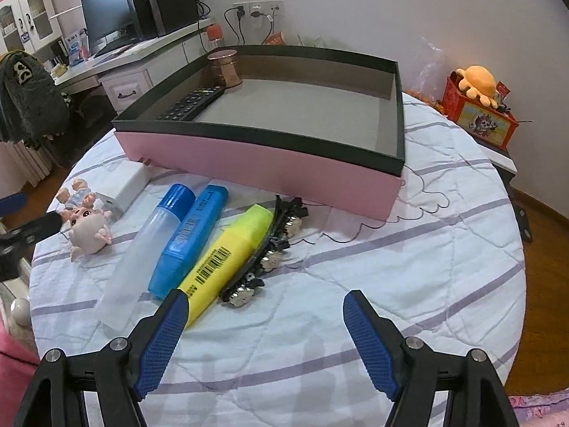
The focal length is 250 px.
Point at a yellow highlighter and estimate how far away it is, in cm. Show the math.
Position in the image: (240, 239)
Endpoints: (206, 251), (234, 274)
Size in pixels = √((234 − 206)² + (274 − 251)²) = 36 px
Actual size ≈ 2.5 cm
Depth = focal length × actual size ÷ size in pixels = 250 × 2.5 ÷ 36 = 17.4 cm
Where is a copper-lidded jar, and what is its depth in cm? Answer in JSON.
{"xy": [224, 59], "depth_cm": 29.2}
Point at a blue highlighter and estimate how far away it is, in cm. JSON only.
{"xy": [184, 248], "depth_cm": 17.0}
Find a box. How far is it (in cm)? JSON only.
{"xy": [461, 114], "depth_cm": 67.7}
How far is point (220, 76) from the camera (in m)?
0.315
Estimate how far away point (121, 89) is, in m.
0.799
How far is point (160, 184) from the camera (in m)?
0.228
